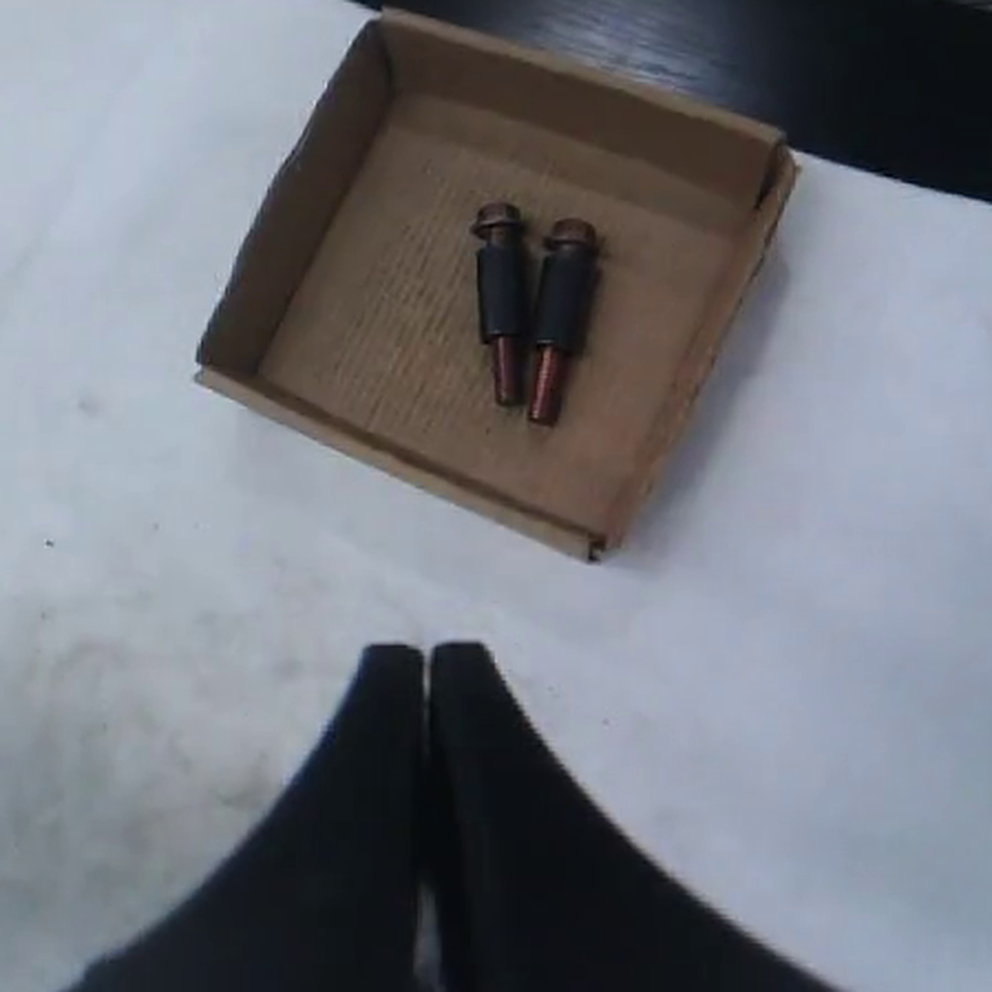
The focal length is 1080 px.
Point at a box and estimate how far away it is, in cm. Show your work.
Pixel: (400, 458)
Opposite edges: (400, 478), (586, 68)
Size in pixels = √((586 - 400)² + (478 - 68)²) = 450 px
Real size ≈ 15.3 cm
Distance = focal length × real size / size in pixels = 1080 × 15.3 / 450 = 36.7 cm
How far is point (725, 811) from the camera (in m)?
0.351
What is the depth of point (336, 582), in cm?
39.2
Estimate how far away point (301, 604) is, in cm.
39.2
